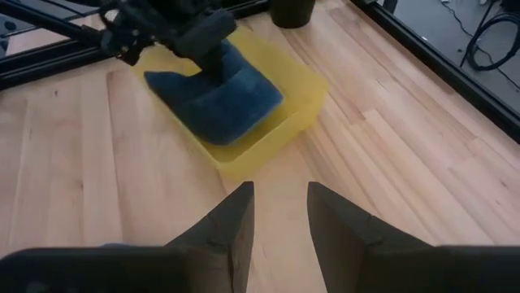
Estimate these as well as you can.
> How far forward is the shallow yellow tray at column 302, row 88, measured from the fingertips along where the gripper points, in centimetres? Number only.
30.6
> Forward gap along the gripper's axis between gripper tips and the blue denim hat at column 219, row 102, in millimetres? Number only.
246
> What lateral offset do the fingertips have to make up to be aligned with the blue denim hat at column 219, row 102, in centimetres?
6.1 to the left
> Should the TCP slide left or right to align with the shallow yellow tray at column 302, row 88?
right
